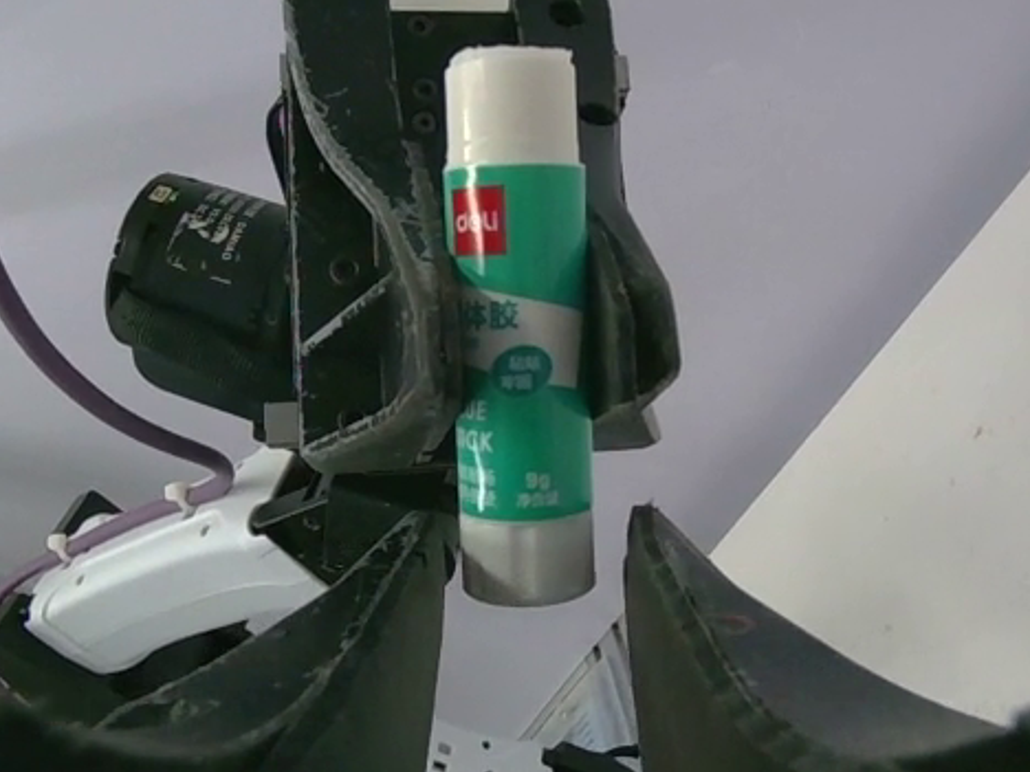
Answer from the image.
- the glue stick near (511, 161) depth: 4.9 in.
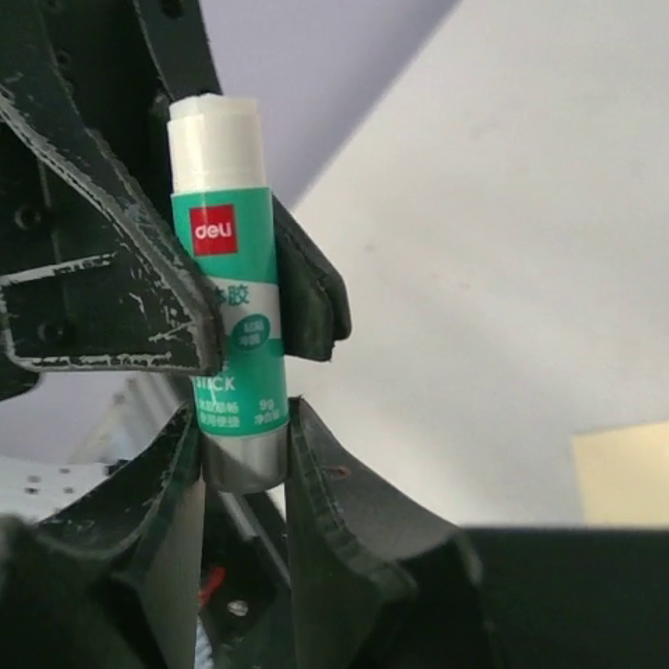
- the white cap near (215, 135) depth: 4.3 in.
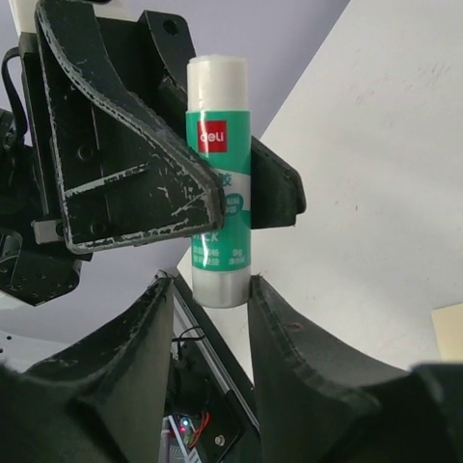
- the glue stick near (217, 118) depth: 4.5 in.
